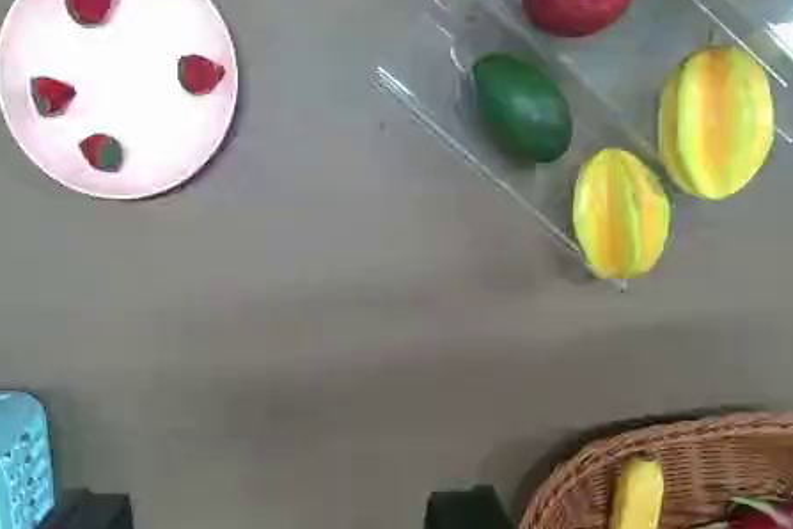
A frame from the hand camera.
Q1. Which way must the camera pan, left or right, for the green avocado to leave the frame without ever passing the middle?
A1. left

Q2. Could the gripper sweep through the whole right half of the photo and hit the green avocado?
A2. yes

